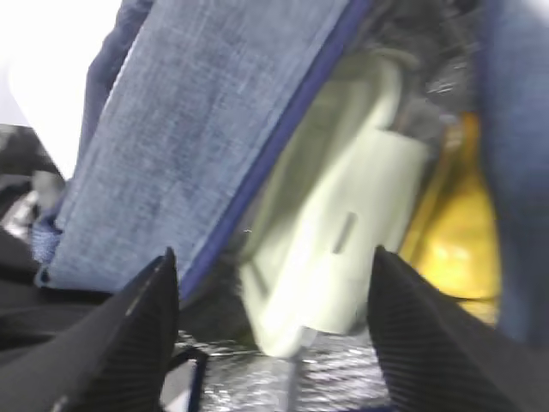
- depth from camera for the surface at (71,38)
Report lengths in metres. Number only.
= 0.516
- depth from camera for the surface at (77,56)
Report lengths in metres. Number only.
= 0.510
- depth from camera for the surface at (69,356)
Report lengths in metres. Number only.
= 0.070
- depth from camera for the surface at (107,352)
Report lengths in metres. Number only.
= 0.073
- depth from camera for the surface at (21,385)
Report lengths in metres. Number only.
= 0.062
